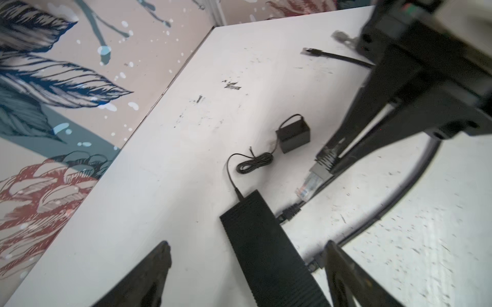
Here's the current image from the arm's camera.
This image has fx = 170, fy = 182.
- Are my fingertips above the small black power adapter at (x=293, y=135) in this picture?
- Nope.
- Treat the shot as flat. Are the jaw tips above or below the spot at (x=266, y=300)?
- The jaw tips appear above the spot at (x=266, y=300) in the shot.
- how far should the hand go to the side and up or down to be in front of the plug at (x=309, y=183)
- I'd say 5.2 cm to the right and 0.5 cm up.
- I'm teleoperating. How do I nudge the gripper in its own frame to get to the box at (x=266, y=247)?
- The hand-frame displacement from the fingertips to the box at (x=266, y=247) is 2.7 cm to the right, 10.4 cm down and 7.5 cm forward.
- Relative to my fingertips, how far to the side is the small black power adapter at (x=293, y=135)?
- Something like 7.7 cm to the right.
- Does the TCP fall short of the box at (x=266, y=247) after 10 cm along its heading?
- Nope
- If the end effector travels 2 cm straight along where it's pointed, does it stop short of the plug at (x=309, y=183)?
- Yep
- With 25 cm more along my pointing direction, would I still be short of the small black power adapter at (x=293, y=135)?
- Nope
